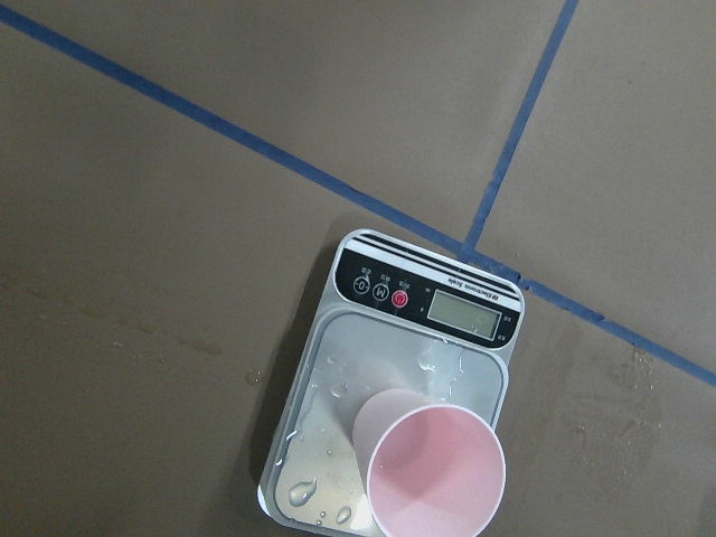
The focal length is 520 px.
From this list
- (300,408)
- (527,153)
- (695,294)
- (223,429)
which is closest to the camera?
(300,408)

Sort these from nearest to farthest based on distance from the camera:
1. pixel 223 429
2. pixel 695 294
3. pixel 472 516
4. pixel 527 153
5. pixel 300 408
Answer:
pixel 472 516
pixel 300 408
pixel 223 429
pixel 527 153
pixel 695 294

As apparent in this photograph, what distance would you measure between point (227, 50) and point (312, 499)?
312mm

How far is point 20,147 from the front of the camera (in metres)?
0.34

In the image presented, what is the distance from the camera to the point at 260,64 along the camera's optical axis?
0.37m

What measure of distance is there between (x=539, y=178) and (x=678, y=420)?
239 millimetres

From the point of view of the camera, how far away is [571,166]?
417 millimetres

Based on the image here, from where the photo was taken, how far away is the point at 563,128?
41.5 centimetres

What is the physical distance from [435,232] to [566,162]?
124 mm

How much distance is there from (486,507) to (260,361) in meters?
0.17

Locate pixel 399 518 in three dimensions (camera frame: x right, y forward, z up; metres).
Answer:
(0.025, 0.313, -0.149)

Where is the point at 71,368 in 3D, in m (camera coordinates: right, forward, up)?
(-0.191, 0.345, -0.064)

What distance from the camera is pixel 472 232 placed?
1.313 feet

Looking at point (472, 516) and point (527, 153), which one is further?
point (527, 153)

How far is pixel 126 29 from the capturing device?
0.35 meters

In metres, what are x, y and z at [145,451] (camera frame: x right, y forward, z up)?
(-0.145, 0.355, -0.123)

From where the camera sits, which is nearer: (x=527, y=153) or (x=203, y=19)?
(x=203, y=19)

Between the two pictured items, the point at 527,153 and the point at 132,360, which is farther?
the point at 527,153

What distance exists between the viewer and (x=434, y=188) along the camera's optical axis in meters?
0.39

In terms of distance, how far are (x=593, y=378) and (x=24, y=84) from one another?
0.47m

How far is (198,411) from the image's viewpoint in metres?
0.36

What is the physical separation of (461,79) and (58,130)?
286 millimetres

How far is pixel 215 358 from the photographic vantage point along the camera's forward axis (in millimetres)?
363
